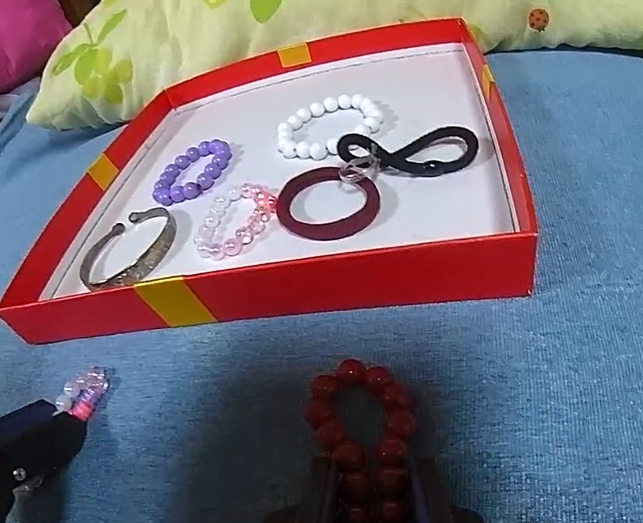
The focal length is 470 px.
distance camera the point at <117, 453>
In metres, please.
around 0.157 m

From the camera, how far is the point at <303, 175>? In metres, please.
around 0.233 m

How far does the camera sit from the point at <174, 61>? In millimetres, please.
around 395 mm

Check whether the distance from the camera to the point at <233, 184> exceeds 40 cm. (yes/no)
no

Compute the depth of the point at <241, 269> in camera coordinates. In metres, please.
around 0.163 m

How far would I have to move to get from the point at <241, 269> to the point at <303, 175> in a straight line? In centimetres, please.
around 8.6 cm

